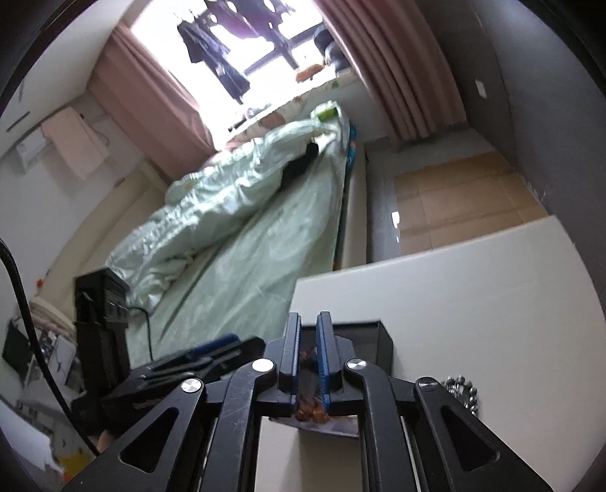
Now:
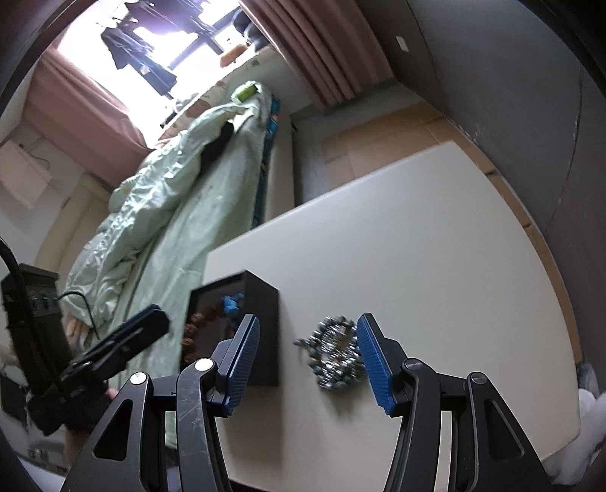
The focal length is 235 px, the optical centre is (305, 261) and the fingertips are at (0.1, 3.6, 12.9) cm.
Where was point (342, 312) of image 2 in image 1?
[457, 372]
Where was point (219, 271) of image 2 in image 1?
[311, 304]
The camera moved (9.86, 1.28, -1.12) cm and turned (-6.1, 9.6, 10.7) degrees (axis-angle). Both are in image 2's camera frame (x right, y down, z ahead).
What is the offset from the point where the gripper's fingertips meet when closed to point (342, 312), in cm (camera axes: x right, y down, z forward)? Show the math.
In image 1: (457, 372)
Lens distortion: too large to triangulate
Depth by eye ≈ 21.6 cm
Right of the camera = (x - centre x) × depth / focal length = (342 - 305) × 21.6 / 235 = 3.4 cm
Down from the camera = (y - centre y) × depth / focal length = (312 - 261) × 21.6 / 235 = 4.7 cm
Offset = (right, down, depth) - fingertips = (3.4, 4.7, 21.6) - (0.1, 3.6, 12.9) = (3.3, 1.1, 8.7) cm
Between the fingers? no
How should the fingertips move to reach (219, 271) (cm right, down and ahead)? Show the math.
In image 1: (311, 304)
Lens distortion: too large to triangulate
Depth by eye ≈ 35.0 cm
Right of the camera ≈ -13.5 cm
Down from the camera ≈ 1.6 cm
Offset = (right, down, depth) - fingertips = (-13.5, 1.6, 35.0) - (0.1, 3.6, 12.9) = (-13.6, -2.0, 22.1) cm
Between the fingers? no
